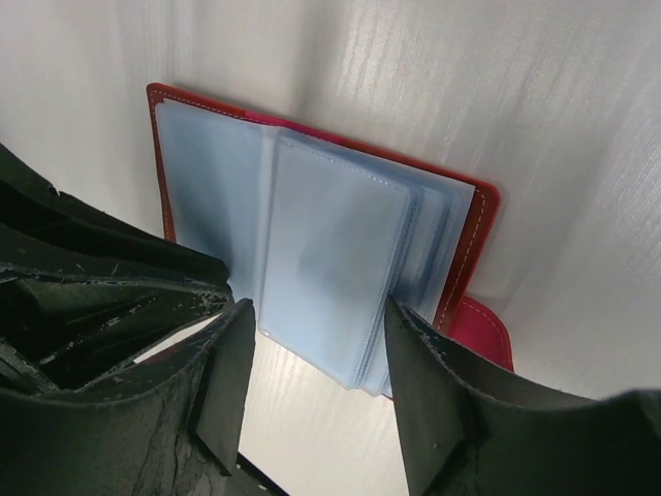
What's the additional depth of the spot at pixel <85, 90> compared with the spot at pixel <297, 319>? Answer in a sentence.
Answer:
Relative to the spot at pixel <297, 319>, the spot at pixel <85, 90> is further back by 4.6 cm.
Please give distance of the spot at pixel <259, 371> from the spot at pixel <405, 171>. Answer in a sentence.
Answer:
The vector from the spot at pixel <259, 371> to the spot at pixel <405, 171> has a length of 15.1 cm.
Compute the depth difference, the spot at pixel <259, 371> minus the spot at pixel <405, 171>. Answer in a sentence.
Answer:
The spot at pixel <259, 371> is farther from the camera than the spot at pixel <405, 171> by 9.6 cm.
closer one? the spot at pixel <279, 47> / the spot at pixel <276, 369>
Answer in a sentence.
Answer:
In the depth comparison of the spot at pixel <279, 47> and the spot at pixel <276, 369>, the closer one is the spot at pixel <279, 47>.
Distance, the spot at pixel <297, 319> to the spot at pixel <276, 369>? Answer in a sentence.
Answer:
Between the spot at pixel <297, 319> and the spot at pixel <276, 369>, the distance is 5.5 cm.
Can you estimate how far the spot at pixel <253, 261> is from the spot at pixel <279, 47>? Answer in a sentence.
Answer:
From the spot at pixel <279, 47> to the spot at pixel <253, 261> it is 9.0 cm.
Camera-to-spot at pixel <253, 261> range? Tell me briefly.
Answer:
The depth of the spot at pixel <253, 261> is 18.7 cm.
